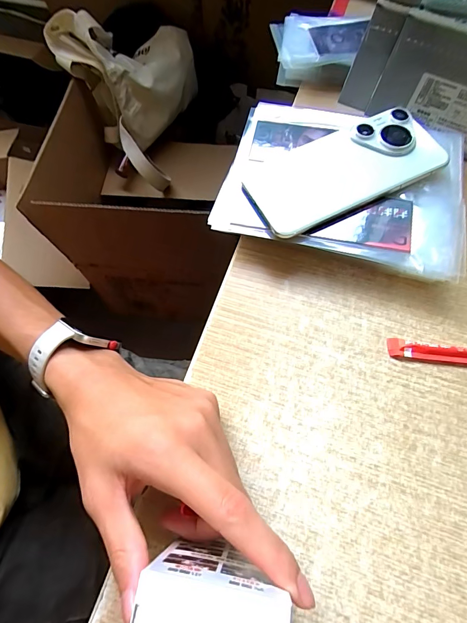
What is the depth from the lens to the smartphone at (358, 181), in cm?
28.4
